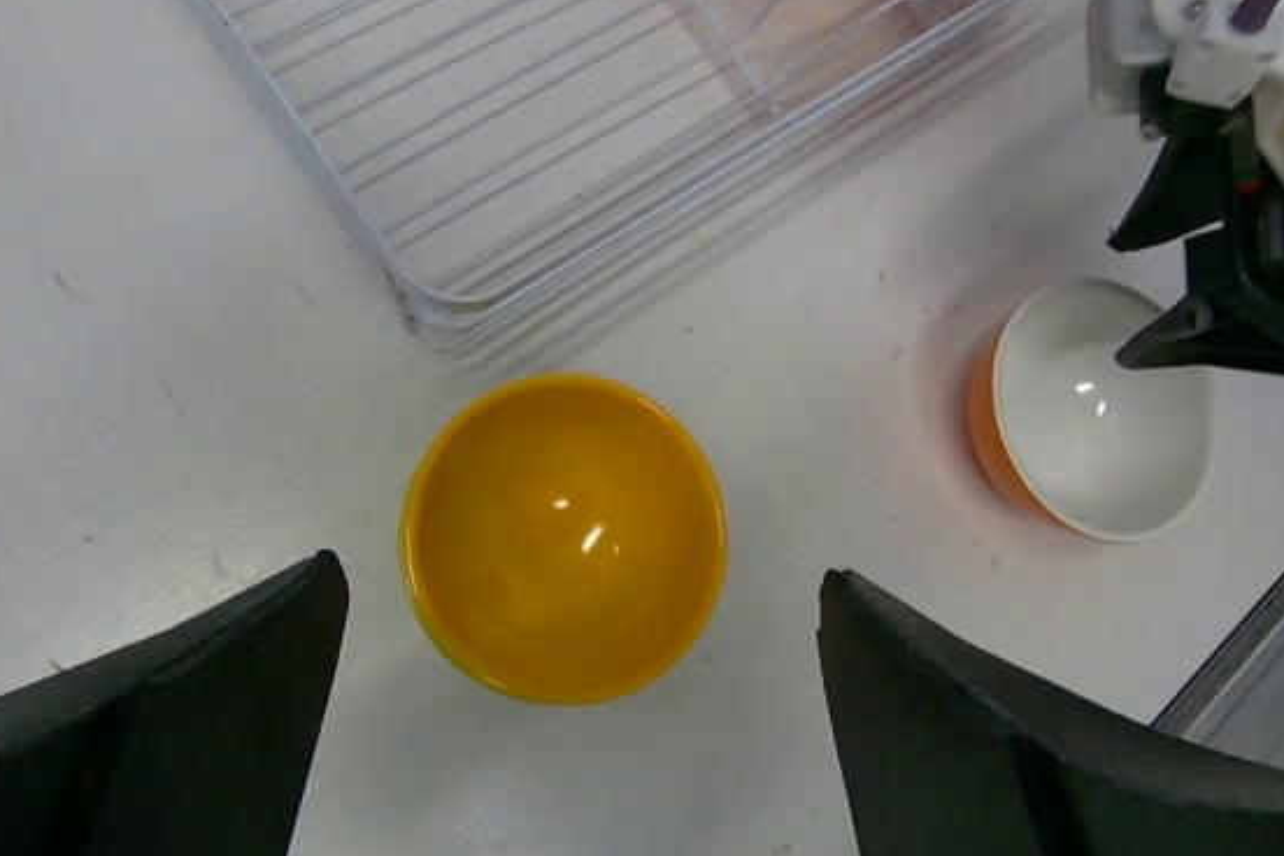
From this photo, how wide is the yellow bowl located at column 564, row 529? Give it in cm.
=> ~11.2 centimetres.
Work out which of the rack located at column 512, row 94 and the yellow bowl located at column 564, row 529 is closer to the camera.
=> The yellow bowl.
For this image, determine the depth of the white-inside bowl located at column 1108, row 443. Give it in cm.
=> ~44.5 centimetres.
